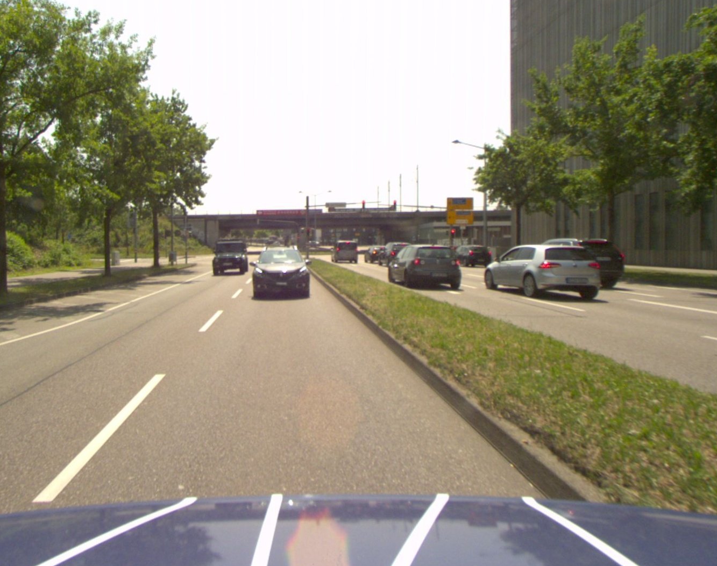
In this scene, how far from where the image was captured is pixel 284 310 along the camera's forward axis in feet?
40.4

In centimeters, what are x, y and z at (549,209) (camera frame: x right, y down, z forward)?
(1408, -580, 4047)

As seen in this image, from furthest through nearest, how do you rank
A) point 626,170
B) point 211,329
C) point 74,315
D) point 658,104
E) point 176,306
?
point 626,170
point 658,104
point 176,306
point 74,315
point 211,329

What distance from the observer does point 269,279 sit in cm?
1378

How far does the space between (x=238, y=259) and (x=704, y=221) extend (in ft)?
86.5

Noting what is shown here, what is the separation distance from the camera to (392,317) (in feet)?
30.9

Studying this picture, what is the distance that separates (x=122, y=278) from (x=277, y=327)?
17.0 meters

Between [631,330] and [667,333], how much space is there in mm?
541

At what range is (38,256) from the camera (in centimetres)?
3016

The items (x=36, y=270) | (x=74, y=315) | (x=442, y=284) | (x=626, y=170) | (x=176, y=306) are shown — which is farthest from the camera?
(x=36, y=270)

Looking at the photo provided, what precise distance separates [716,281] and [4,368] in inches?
1013

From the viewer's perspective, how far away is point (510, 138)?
35475mm

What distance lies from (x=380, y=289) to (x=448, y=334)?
290 inches

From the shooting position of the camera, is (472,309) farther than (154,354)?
Yes

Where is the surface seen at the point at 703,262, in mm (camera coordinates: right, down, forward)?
(18904, -1327, 31468)

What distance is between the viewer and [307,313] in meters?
11.9

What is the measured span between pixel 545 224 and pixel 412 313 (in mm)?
41172

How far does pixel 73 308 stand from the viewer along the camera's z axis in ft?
42.8

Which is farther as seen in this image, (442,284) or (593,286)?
(442,284)

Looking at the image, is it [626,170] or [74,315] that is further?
[626,170]

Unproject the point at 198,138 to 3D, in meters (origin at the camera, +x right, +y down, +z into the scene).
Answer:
(-8.57, -7.56, 24.18)

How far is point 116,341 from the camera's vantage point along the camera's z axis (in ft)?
27.6

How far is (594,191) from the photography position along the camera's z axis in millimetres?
34411
